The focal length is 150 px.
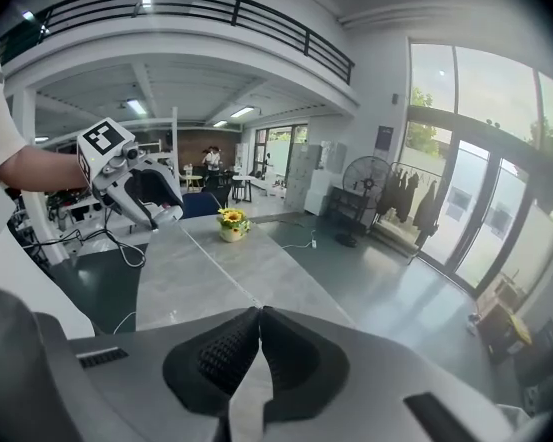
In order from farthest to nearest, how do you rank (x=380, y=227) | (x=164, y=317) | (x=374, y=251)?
1. (x=380, y=227)
2. (x=374, y=251)
3. (x=164, y=317)

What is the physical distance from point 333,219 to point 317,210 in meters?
0.433

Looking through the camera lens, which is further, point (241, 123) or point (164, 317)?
point (241, 123)

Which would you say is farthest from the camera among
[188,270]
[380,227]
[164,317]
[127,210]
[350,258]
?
[380,227]

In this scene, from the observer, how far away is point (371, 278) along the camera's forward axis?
178.7cm

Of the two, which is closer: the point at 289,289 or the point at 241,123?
the point at 289,289

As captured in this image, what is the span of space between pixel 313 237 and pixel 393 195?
67.45 inches

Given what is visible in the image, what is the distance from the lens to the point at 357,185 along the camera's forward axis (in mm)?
3085

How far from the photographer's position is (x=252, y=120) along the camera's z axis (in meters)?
5.449

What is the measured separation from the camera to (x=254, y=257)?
0.702 m

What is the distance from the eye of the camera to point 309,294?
0.543m

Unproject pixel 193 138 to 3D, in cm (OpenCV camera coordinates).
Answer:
(-317.0, -330.5, 501.3)

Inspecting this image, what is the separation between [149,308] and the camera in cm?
35.0

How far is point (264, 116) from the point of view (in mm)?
4858

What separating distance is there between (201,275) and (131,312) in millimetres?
1168

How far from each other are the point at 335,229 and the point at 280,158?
344.1cm

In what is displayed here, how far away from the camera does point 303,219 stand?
10.678ft

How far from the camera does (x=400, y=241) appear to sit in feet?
8.485

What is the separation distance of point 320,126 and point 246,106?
6.278 feet

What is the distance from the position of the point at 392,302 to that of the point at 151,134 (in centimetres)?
781.8

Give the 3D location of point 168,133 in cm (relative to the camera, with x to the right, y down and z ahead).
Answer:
(-159.3, -136.6, 178.3)

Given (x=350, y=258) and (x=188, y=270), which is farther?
(x=350, y=258)

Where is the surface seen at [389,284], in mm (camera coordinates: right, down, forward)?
(1566, 833, 1712)
